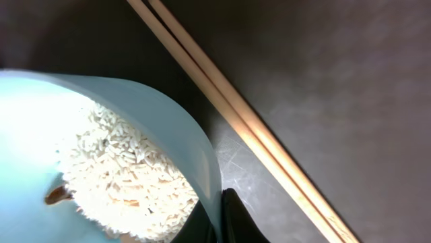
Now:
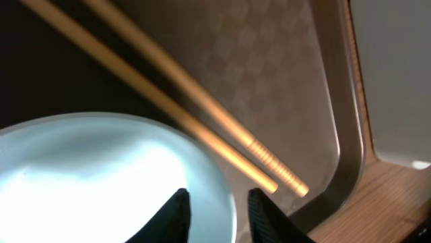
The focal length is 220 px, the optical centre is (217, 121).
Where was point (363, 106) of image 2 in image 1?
out of view
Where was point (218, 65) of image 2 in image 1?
[351, 115]
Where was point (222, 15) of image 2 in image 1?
[375, 68]
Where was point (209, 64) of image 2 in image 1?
[342, 113]
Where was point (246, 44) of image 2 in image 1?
[389, 100]
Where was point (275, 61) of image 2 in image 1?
[416, 122]
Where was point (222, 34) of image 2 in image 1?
[367, 86]
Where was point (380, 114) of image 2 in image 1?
out of view
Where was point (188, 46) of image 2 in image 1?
[329, 93]
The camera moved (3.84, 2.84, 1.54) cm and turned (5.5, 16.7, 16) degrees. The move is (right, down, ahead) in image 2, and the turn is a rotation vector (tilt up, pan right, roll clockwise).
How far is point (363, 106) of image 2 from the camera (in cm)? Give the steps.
Same point in image 1: out of view, so can't triangulate
Depth by eye ~ 19.9 cm
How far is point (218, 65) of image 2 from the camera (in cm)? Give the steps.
Same point in image 1: (351, 115)
Lens distortion: small
Corrected for the turn = (351, 115) rotated by (-5.5, -16.7, -16) degrees = (272, 111)
Parallax in x = 272 - 218 = 54 px
Pixels from centre = 272 - 217 = 55 px
Depth = (focal length * move right - pixels from centre * move ahead) / parallax = (220 * 3.84 - 55 * 1.54) / 54 = (844.8 - 84.7) / 54 = 760.1 / 54 = 14.1 cm
